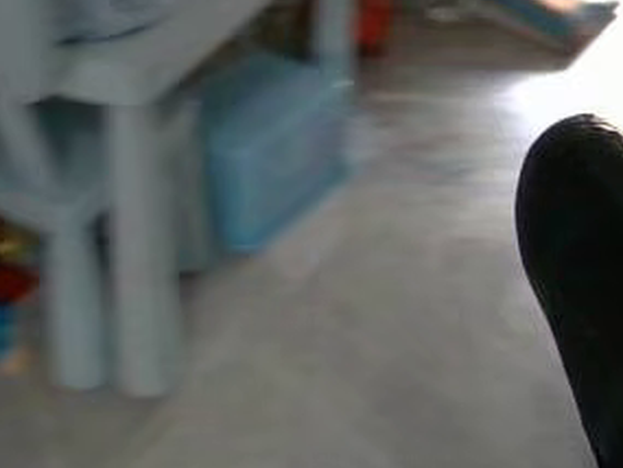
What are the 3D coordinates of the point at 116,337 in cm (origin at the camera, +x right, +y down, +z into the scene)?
(-22.5, 12.0, 101.8)

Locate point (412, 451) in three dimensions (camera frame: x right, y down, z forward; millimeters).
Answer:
(104, 233, 1013)

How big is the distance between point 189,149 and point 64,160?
0.196 m

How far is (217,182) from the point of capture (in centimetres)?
116.7

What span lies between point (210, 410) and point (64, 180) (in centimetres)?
31.9

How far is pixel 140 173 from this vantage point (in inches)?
35.23

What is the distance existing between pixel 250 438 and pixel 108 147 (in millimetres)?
360

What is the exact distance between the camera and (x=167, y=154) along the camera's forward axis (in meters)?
1.038

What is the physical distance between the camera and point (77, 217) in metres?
0.924

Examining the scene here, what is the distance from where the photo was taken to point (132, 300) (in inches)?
38.37

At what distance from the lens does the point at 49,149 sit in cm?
89.3

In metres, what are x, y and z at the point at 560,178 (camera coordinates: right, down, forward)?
(0.026, -0.006, 0.097)

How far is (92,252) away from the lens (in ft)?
3.159

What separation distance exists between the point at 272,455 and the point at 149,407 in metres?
0.152

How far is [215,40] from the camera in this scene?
93.2cm

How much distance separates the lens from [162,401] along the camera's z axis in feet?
3.414
